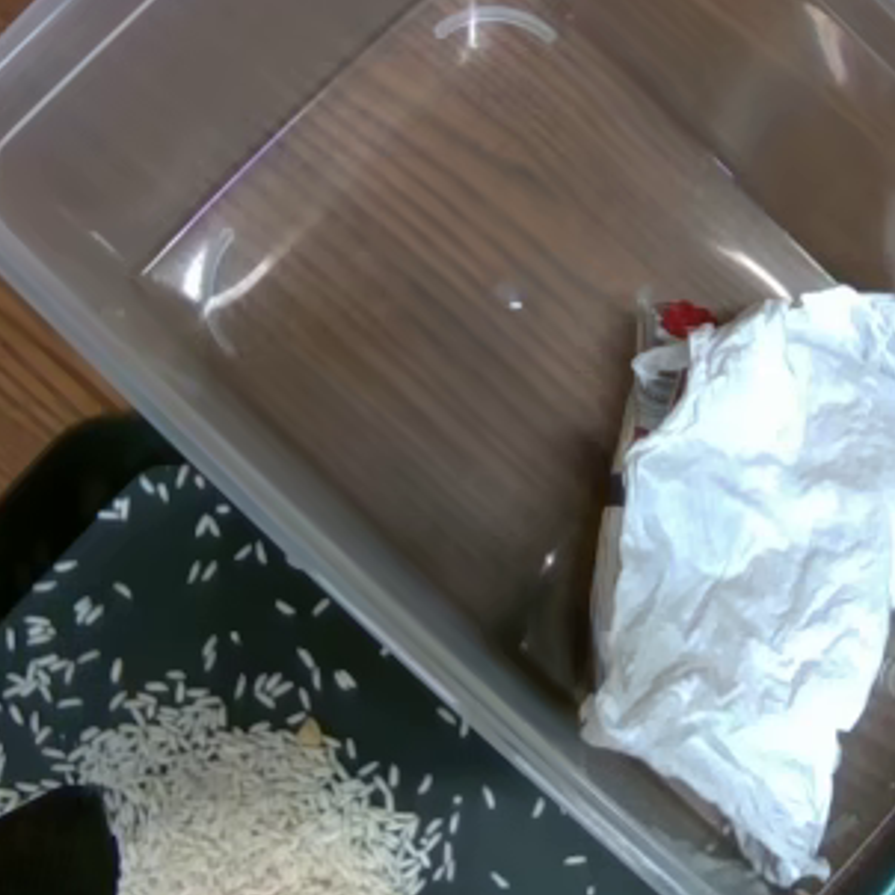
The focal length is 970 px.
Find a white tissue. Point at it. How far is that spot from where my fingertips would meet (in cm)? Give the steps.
Where the fingertips would meet: at (567, 844), depth ~ 9.5 cm
White tissue: at (849, 440), depth ~ 27.6 cm
Forward = object depth - fingertip depth = 27.6 - 9.5 = 18.1 cm
Right of the fingertips ~ 7.9 cm
Down from the fingertips ~ -5.2 cm
Straight-line distance = sqrt(forward**2 + right**2 + down**2) = sqrt(18.1**2 + 7.9**2 + (-5.2)**2) = 20.4 cm
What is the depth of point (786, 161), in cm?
29.9
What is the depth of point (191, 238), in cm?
29.1
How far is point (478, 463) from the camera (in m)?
0.302
